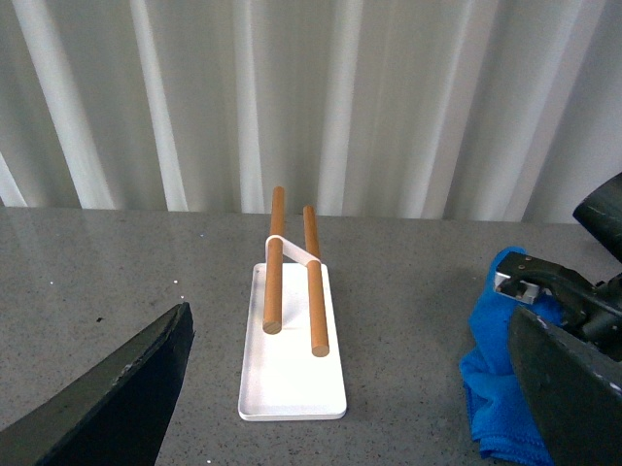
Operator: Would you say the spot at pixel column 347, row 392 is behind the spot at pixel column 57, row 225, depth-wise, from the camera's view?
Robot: no
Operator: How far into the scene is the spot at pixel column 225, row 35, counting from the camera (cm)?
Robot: approximately 58.4 centimeters
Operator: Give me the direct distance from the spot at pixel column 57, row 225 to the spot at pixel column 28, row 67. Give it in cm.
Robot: approximately 25.6 centimeters
